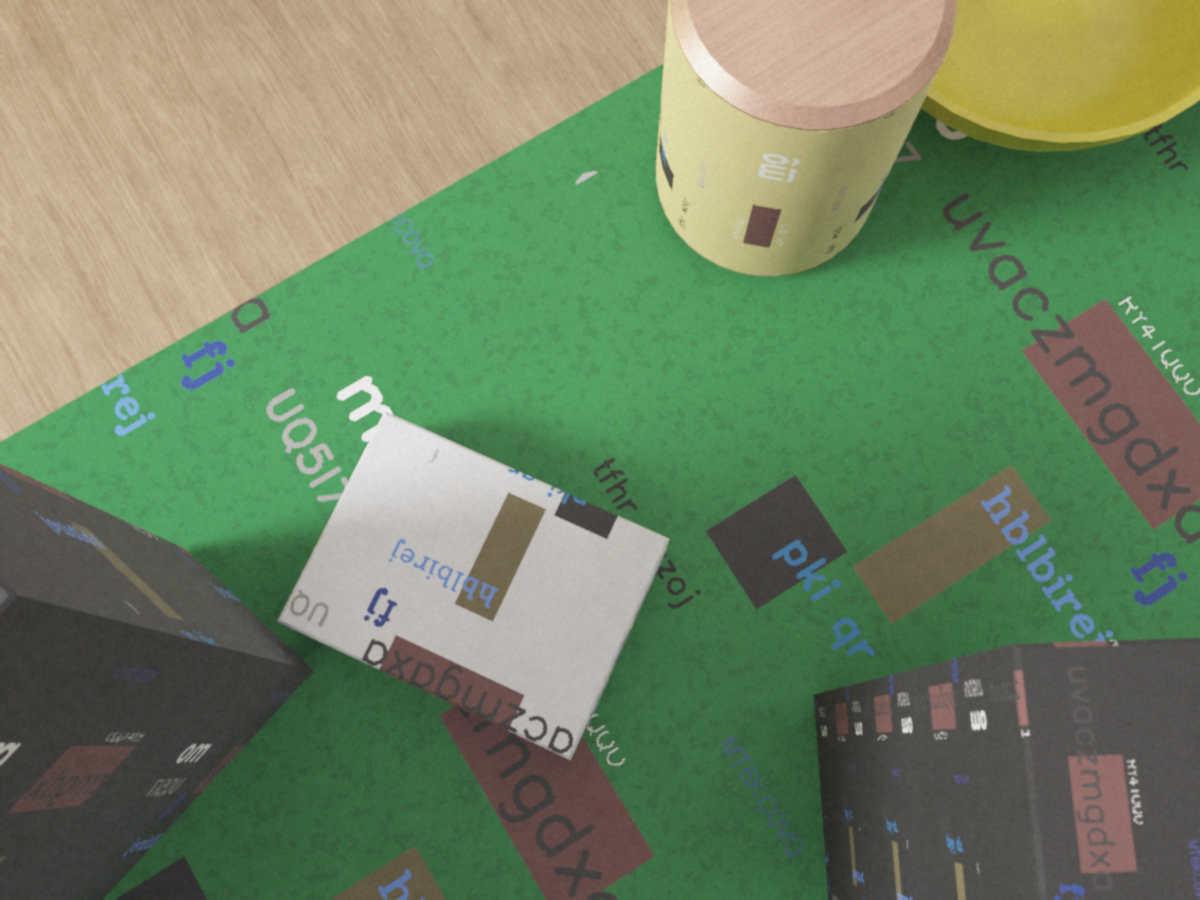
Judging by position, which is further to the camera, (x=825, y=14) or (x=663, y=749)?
(x=663, y=749)

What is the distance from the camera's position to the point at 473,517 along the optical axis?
0.374 metres

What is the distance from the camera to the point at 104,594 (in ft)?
0.805

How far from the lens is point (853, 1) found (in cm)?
31.9

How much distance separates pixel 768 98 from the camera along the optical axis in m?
0.314

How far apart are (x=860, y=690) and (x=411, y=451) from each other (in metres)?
0.150

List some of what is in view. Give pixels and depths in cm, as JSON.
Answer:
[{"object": "can", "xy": [788, 120], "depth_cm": 31.5}]

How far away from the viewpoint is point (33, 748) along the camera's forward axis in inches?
9.64

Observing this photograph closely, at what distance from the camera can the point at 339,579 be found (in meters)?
0.370

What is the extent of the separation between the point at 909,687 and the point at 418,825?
0.179 meters

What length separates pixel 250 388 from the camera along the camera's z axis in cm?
41.2

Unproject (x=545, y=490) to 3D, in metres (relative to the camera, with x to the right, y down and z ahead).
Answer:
(-0.016, 0.012, 0.375)

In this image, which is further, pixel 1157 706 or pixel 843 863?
pixel 843 863

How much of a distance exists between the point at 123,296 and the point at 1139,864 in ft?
3.843

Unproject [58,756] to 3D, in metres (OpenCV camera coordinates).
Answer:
(-0.112, 0.063, 0.259)

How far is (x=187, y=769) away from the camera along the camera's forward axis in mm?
349

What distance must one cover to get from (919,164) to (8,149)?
108.9 cm

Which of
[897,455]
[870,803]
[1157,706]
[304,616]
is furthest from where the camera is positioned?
[897,455]
